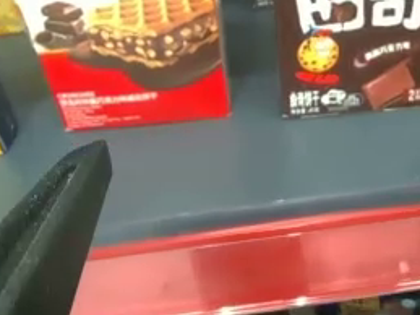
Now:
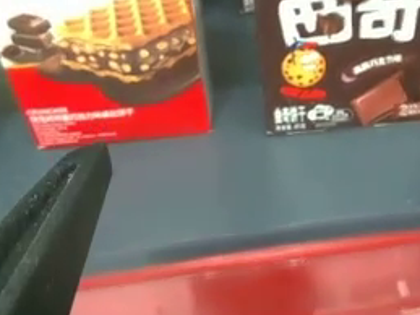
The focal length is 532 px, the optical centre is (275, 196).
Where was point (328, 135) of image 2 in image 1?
[340, 118]
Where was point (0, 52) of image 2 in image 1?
[34, 38]
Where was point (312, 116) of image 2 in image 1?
[325, 100]
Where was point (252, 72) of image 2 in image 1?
[267, 60]
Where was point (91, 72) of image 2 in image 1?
[118, 57]
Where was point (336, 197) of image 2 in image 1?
[349, 174]
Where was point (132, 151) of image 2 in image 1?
[152, 135]
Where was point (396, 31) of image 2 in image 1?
[405, 19]
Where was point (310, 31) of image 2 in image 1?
[325, 19]
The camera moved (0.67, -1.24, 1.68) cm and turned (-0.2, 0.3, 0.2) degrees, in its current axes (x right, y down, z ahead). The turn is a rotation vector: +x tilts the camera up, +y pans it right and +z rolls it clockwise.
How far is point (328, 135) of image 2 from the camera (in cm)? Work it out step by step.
In image 1: (340, 118)
Lens distortion: small
Corrected for the turn = (340, 118) rotated by (0.2, -0.3, -0.2) degrees = (337, 116)
Disparity in y = 116 - 135 = -19 px
Pixels from centre = 116 - 196 = -80 px
Depth = (focal length * move down - pixels from centre * move ahead) / disparity = (532 * (-1.24) - (-80) * 1.68) / (-19) = (-659.68 - (-134.4)) / (-19) = -525.28 / (-19) = 27.6 cm
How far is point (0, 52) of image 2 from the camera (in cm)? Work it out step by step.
In image 1: (34, 38)
Lens distortion: small
Corrected for the turn = (34, 38) rotated by (0.2, -0.3, -0.2) degrees = (30, 36)
Disparity in x = 30 - 0 = 30 px
Pixels from centre = 30 - 275 = -245 px
Depth = (focal length * move right - pixels from centre * move ahead) / disparity = (532 * 0.67 - (-245) * 1.68) / 30 = (356.44 - (-411.6)) / 30 = 768.04 / 30 = 25.6 cm
